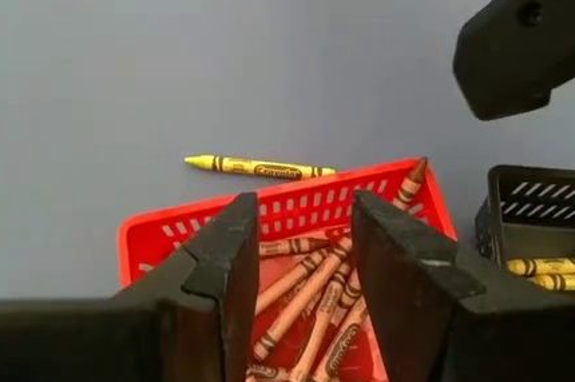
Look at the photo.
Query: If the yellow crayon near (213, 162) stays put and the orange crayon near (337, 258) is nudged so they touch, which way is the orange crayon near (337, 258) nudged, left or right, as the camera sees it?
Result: left
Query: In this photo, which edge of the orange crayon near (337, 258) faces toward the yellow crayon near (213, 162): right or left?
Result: left
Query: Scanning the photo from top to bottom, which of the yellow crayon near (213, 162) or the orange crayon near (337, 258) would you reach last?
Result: the orange crayon
